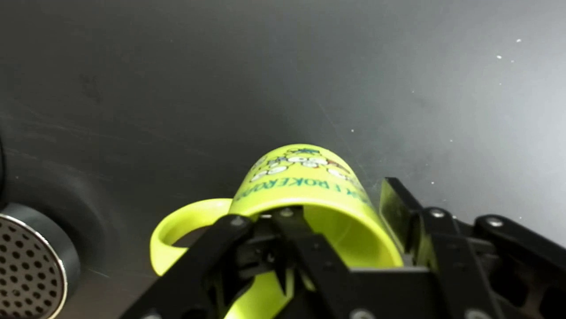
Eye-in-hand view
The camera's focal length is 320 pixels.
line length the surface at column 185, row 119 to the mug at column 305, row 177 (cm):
10.4
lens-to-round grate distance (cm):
22.7
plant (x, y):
not in the image
